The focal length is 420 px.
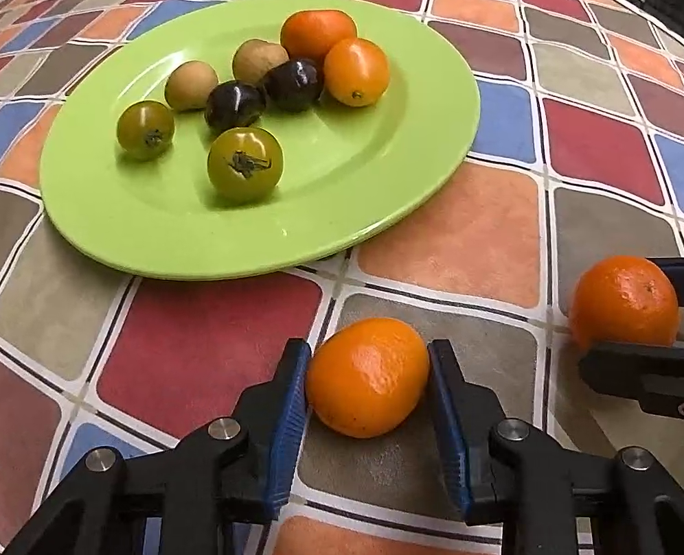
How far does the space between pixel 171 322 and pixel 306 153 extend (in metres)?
0.090

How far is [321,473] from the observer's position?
0.379 feet

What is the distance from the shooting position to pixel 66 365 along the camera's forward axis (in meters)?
0.132

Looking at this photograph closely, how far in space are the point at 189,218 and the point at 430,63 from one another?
0.465ft

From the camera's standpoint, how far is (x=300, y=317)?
14.2cm

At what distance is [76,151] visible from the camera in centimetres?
16.9

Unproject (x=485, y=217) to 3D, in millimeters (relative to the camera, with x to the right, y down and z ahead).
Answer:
(58, -24, 162)

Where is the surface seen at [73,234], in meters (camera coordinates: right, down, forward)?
(-0.103, -0.014, 0.138)

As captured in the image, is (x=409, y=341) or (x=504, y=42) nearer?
(x=409, y=341)

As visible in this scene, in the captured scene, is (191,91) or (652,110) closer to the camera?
(191,91)

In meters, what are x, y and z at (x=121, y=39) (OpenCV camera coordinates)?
(-0.180, -0.184, 0.264)

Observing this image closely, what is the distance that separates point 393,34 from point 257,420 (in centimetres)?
21.5

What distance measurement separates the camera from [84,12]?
0.315m

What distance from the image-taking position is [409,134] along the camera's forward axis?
0.552 feet

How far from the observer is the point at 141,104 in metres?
0.163

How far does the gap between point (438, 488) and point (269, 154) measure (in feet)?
0.411

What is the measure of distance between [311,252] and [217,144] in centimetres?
5.7

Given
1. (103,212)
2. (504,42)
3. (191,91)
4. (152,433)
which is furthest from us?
(504,42)

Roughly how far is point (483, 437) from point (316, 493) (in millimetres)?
58

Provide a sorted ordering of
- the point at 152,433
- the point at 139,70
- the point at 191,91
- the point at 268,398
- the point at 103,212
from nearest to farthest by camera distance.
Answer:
1. the point at 268,398
2. the point at 152,433
3. the point at 103,212
4. the point at 191,91
5. the point at 139,70

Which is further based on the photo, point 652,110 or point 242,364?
point 652,110

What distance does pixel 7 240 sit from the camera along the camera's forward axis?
0.163 metres

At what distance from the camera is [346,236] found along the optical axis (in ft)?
0.436
